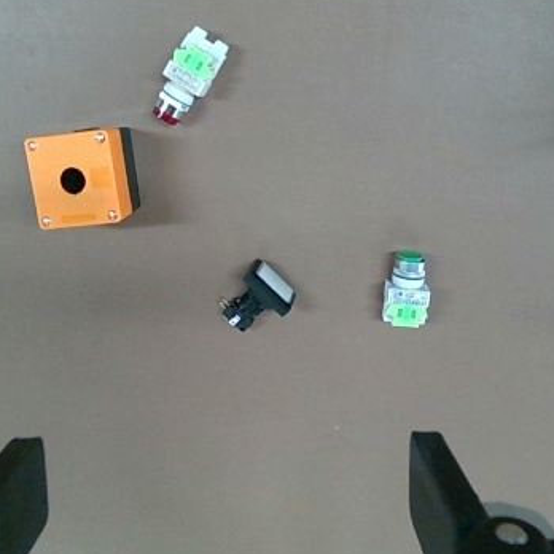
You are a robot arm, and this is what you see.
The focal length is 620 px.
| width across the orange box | 3.3 in |
